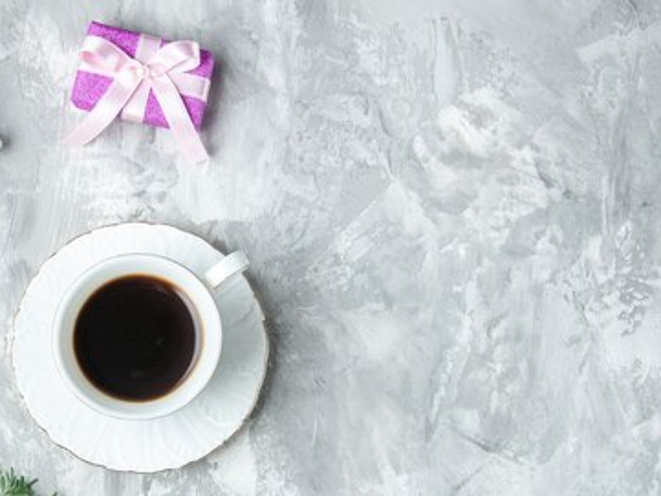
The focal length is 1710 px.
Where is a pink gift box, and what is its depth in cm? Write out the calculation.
Position in the image: (129, 46)
Edge pixels: (81, 66), (205, 103)
Size in the image = sqrt((205 - 81)^2 + (103 - 66)^2) = 129 px
Real size: about 7.2 cm
Distance from the camera = focal length * real size / size in the image = 1710 * 7.2 / 129 = 95.4 cm
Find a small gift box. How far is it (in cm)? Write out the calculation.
Position in the image: (141, 85)
Edge pixels: (75, 72), (205, 97)
Size in the image = sqrt((205 - 75)^2 + (97 - 72)^2) = 132 px
Real size: about 7.4 cm
Distance from the camera = focal length * real size / size in the image = 1710 * 7.4 / 132 = 95.9 cm
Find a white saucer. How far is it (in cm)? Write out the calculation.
Position in the image: (145, 432)
Edge pixels: (21, 310), (253, 407)
Size in the image = sqrt((253 - 21)^2 + (407 - 310)^2) = 251 px
Real size: about 13.9 cm
Distance from the camera = focal length * real size / size in the image = 1710 * 13.9 / 251 = 94.7 cm
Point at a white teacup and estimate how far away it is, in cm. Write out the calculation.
Position in the image: (195, 306)
Edge pixels: (66, 381), (248, 264)
Size in the image = sqrt((248 - 66)^2 + (381 - 264)^2) = 216 px
Real size: about 11.4 cm
Distance from the camera = focal length * real size / size in the image = 1710 * 11.4 / 216 = 90.2 cm
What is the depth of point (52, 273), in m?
0.95
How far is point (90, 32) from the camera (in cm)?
95.1
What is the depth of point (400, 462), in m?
0.97
